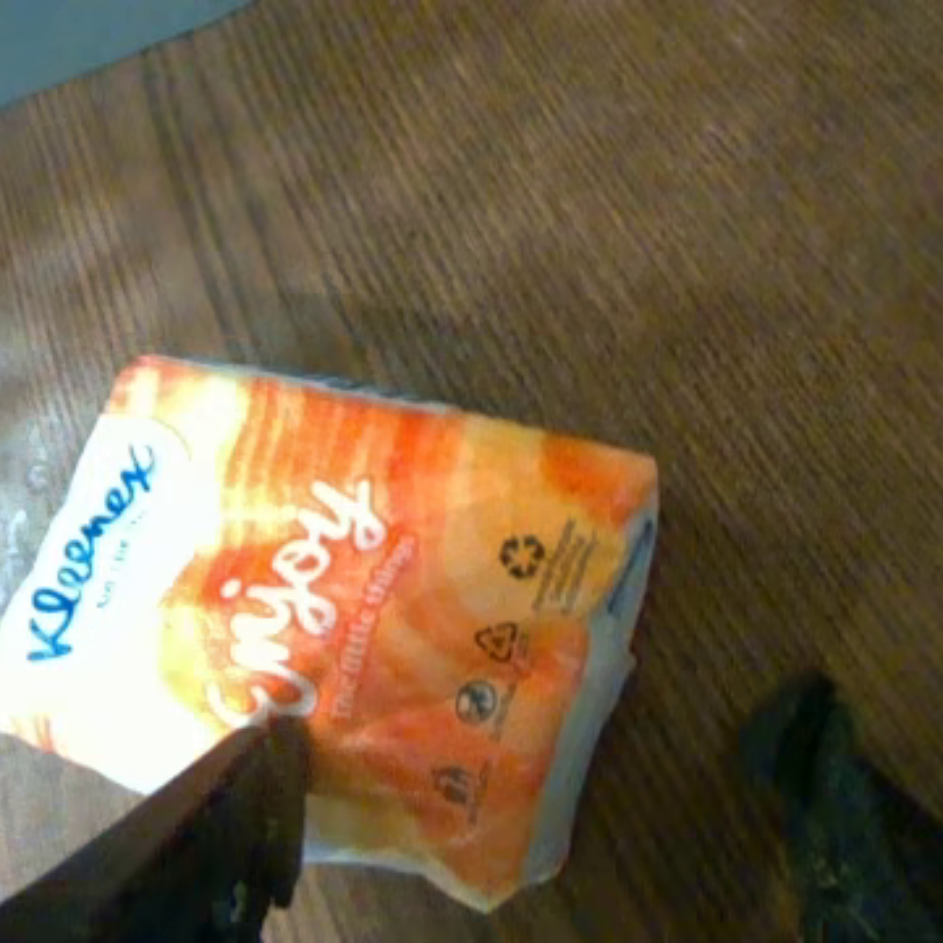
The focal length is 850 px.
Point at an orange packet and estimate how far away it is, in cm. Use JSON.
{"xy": [339, 559], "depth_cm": 9.5}
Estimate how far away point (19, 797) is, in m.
0.124
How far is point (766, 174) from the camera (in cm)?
13.2
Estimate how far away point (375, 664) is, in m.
0.092
